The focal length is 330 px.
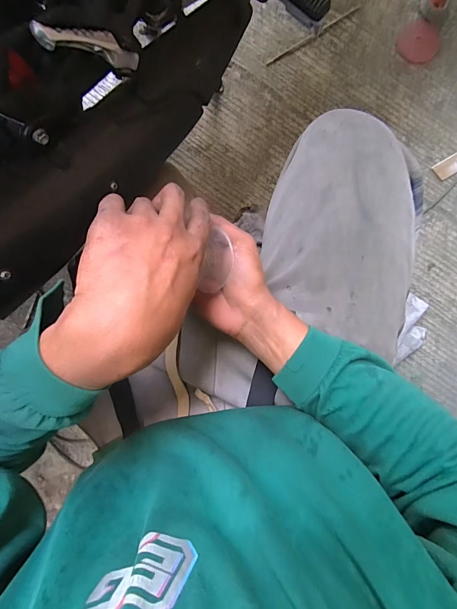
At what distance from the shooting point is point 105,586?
205mm

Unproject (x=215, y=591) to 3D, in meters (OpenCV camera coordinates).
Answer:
(-0.008, 0.166, 0.192)

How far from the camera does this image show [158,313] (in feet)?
0.69

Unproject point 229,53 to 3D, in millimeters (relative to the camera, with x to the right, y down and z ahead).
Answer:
(2, -403, 533)

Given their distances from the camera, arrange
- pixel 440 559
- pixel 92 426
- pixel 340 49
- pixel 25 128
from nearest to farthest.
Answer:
pixel 440 559, pixel 25 128, pixel 92 426, pixel 340 49

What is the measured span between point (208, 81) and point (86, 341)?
481mm

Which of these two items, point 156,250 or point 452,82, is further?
point 452,82

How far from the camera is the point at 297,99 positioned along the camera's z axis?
2.535 feet

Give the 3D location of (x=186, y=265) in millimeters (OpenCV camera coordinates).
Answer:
(-30, -28, 236)

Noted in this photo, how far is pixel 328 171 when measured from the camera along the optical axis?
0.36 m

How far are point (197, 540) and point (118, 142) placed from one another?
414 millimetres

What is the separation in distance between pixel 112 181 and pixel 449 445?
44.3 centimetres

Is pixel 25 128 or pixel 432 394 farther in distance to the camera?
pixel 432 394

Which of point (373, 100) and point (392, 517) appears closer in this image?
point (392, 517)

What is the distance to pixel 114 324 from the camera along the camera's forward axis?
194 mm

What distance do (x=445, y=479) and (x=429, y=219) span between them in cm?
67.6

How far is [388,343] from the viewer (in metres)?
0.38

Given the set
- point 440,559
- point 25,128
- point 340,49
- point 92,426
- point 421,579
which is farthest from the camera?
point 340,49

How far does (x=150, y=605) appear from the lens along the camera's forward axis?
0.610 ft

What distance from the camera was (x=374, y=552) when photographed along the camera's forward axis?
0.21 m

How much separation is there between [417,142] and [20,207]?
0.83 m

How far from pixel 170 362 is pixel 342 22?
2.854 feet

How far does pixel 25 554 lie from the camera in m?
0.24
